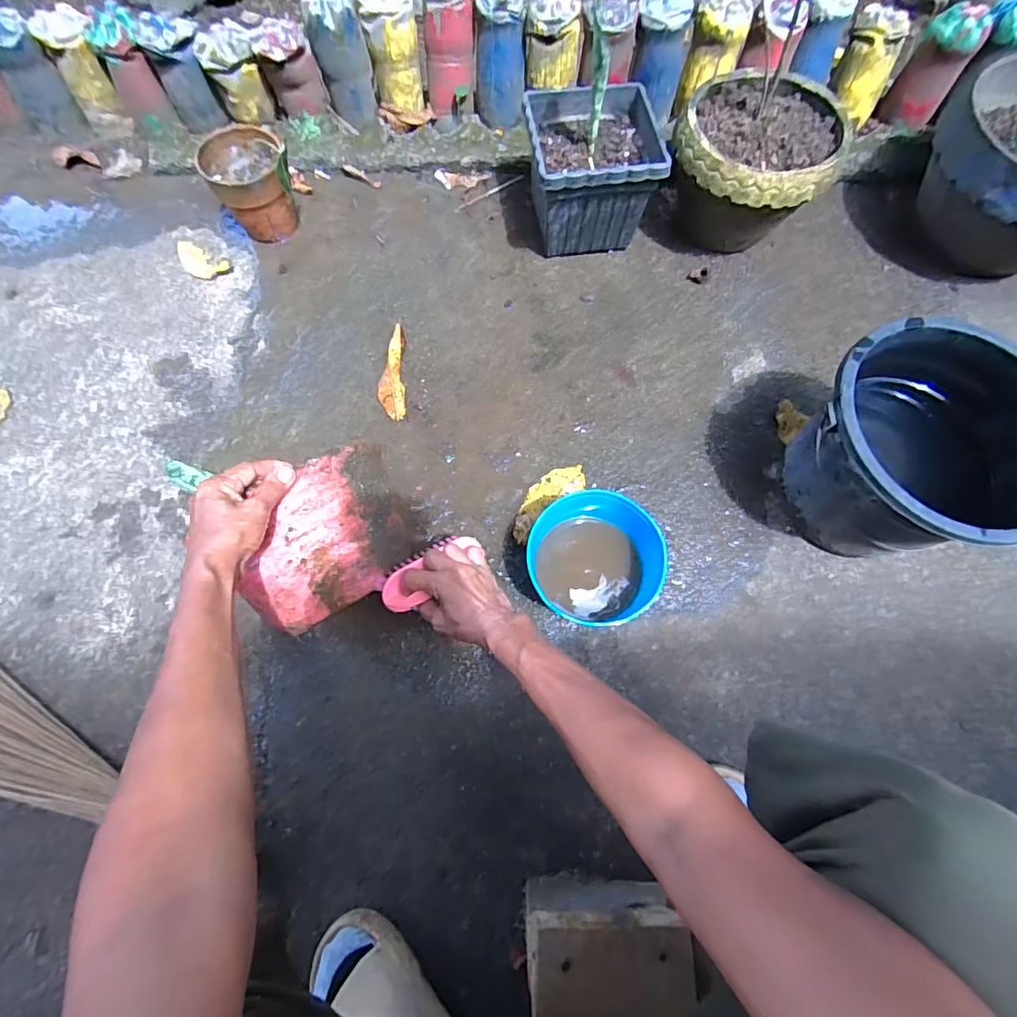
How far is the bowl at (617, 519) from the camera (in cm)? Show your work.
Opposite edges: (526, 558), (668, 558)
Real size ≈ 18.5 cm
Apparent size = 668 - 526 = 142 px
Focal length ≈ 500 px
Depth = focal length × real size / apparent size = 500 × 18.5 / 142 = 65.1 cm
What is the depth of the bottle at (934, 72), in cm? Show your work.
Opposite edges: (978, 2), (892, 125)
Real size ≈ 27.1 cm
Apparent size = √((978 - 892)² + (125 - 2)²) = 150 px
Depth = focal length × real size / apparent size = 500 × 27.1 / 150 = 90.3 cm
